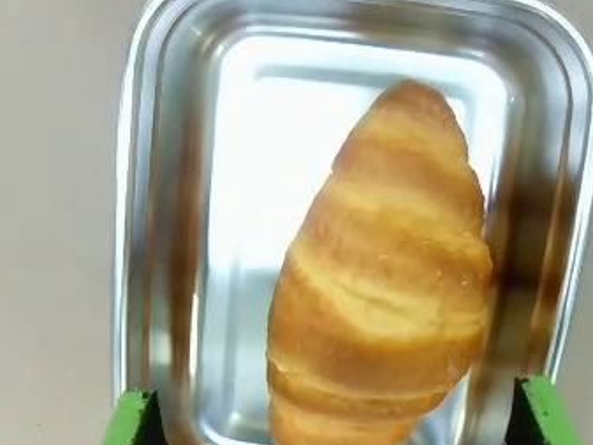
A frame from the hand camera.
Tell which is farther away: pixel [555, 407] or the bread @ [380, 285]. the bread @ [380, 285]
How far is the container @ [141, 229] away from the bread @ [380, 285]? (Unit: mm) 68 millimetres
I want to know how far pixel [18, 164] is from pixel [18, 236]. (Unit: mm) 28 millimetres
Quick check: how far is pixel [229, 206] from pixel [129, 303]? (Unit: mm) 59 millimetres
Please estimate how far pixel [201, 25] lies from pixel [474, 41]. (Unit: mm) 84 millimetres
Would you say the container @ [141, 229] or pixel [229, 206] is farther from the camera? pixel [229, 206]
